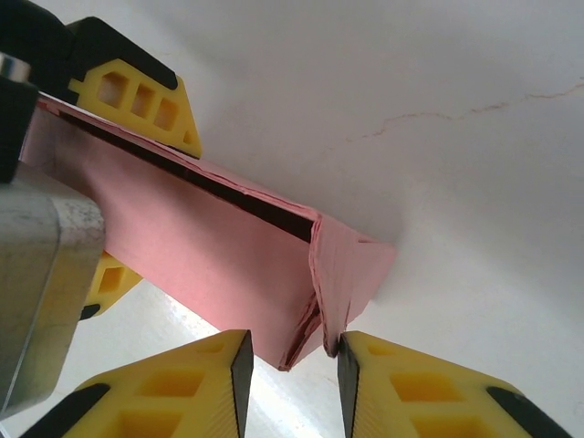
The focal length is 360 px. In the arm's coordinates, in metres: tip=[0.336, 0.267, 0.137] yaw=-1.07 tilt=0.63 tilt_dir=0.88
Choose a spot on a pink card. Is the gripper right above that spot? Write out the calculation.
Pink card: at (252, 259)
Where the gripper would land: (301, 341)
Gap right in the image ≈ -0.015 m
Gap up in the image ≈ 0.023 m
Image right, in the arm's axes = (cos(yaw), sin(yaw)) = (cos(-1.07), sin(-1.07)) = (0.480, -0.877)
Image up, in the arm's axes = (-sin(yaw), cos(yaw)) = (0.877, 0.480)
Move = gap right × image right + gap up × image up = -0.015 × (0.480, -0.877) + 0.023 × (0.877, 0.480) = (0.013, 0.024) m
Target = tip + move = (0.336, 0.267) + (0.013, 0.024) = (0.349, 0.291) m
Length of the move = √(0.013² + 0.024²) = 0.027 m
Lined up (within 0.02 m)? 0.027 ≥ 0.02, so no
